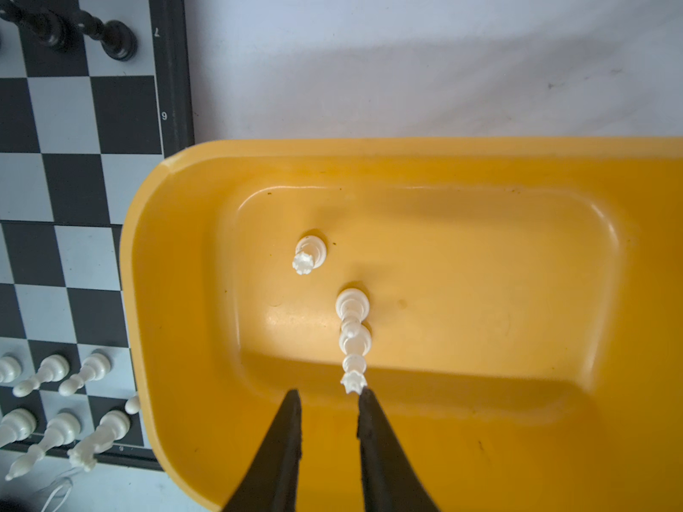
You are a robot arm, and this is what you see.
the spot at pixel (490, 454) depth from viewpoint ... 17.1cm.
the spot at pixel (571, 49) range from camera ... 14.0cm.
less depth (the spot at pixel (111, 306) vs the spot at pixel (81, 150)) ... The spot at pixel (81, 150).
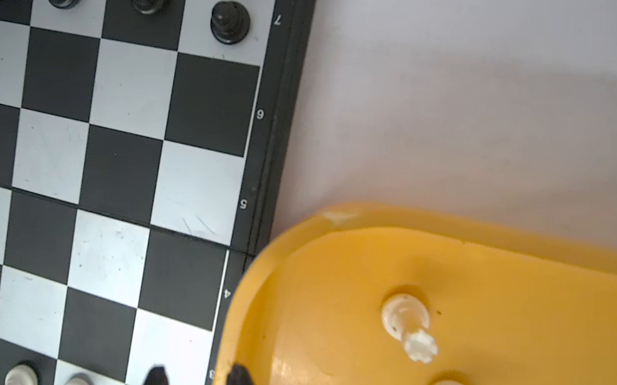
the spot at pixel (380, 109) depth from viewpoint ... 19.0cm.
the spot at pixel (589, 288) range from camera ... 20.0cm.
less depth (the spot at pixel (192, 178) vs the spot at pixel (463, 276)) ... The spot at pixel (192, 178).
